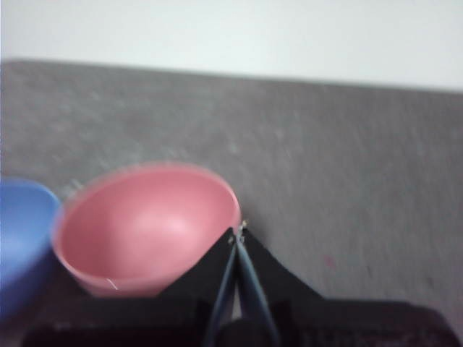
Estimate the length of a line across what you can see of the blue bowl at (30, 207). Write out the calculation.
Real size ≈ 10.8 cm
Edges: (30, 181), (30, 299)
Apparent size = 299 − 181 = 118 px
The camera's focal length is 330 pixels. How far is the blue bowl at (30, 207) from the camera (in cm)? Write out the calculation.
Distance from the camera = focal length × real size / apparent size = 330 × 10.8 / 118 = 30.2 cm
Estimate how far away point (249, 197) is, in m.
0.411
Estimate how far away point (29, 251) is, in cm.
34.1
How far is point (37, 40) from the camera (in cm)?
87.8
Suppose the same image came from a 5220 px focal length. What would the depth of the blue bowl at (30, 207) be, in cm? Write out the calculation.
Distance from the camera = focal length × real size / apparent size = 5220 × 10.8 / 118 = 477.8 cm
